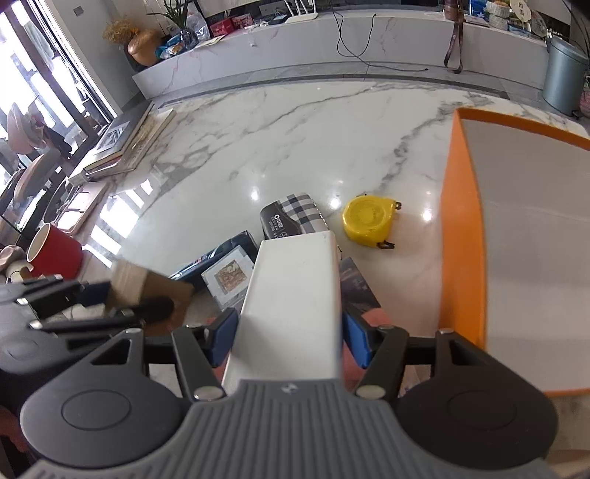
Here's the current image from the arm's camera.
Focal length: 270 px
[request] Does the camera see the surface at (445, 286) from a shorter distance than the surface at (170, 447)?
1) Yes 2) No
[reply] 2
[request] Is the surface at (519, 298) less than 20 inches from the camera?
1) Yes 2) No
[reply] 1
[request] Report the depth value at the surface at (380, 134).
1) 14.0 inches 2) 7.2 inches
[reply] 1
